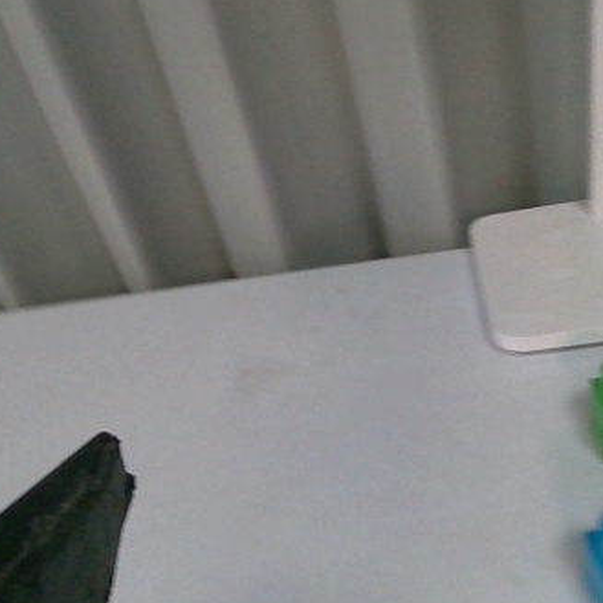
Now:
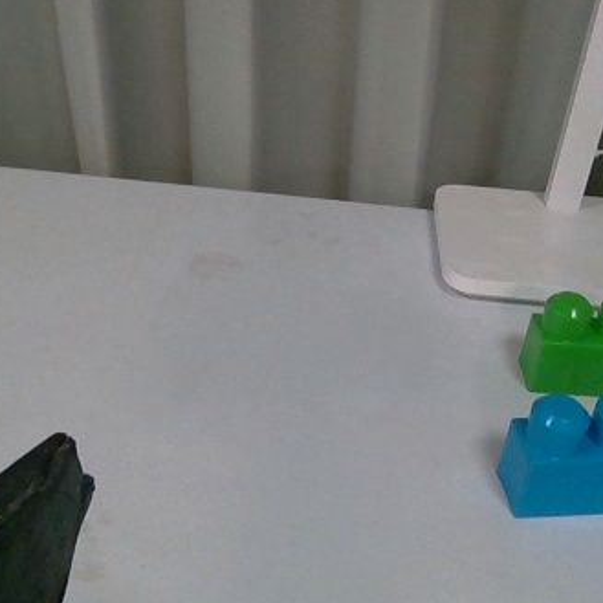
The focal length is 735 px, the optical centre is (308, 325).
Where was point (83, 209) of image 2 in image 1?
[126, 336]
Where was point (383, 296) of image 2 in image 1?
[435, 371]
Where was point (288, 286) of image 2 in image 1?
[335, 383]
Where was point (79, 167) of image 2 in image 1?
[119, 281]
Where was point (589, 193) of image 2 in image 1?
out of view
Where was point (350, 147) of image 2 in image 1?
[375, 197]
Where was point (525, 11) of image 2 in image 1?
[521, 17]
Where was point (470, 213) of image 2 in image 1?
[510, 249]
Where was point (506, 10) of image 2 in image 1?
[500, 21]
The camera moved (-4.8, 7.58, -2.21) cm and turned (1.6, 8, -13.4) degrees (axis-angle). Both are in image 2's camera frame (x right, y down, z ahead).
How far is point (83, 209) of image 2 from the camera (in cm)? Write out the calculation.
In image 1: (126, 336)
Lens distortion: small
Without the rotation = (126, 336) rotated by (-1.6, -8, 13.4) degrees = (13, 301)
Disparity in y = 301 - 209 = 92 px
Pixels from centre = 301 - 325 = -24 px
Depth = (focal length · move down - pixels from centre · move ahead) / disparity = (735 · 7.58 - (-24) · (-2.21)) / 92 = (5571.3 - 53.04) / 92 = 5518.26 / 92 = 60.0 cm
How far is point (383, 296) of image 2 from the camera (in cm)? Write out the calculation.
In image 1: (435, 371)
Lens distortion: small
Without the rotation = (435, 371) rotated by (-1.6, -8, 13.4) degrees = (316, 407)
Disparity in y = 407 - 296 = 111 px
Pixels from centre = 407 - 325 = 82 px
Depth = (focal length · move down - pixels from centre · move ahead) / disparity = (735 · 7.58 - 82 · (-2.21)) / 111 = (5571.3 - (-181.22)) / 111 = 5752.52 / 111 = 51.8 cm
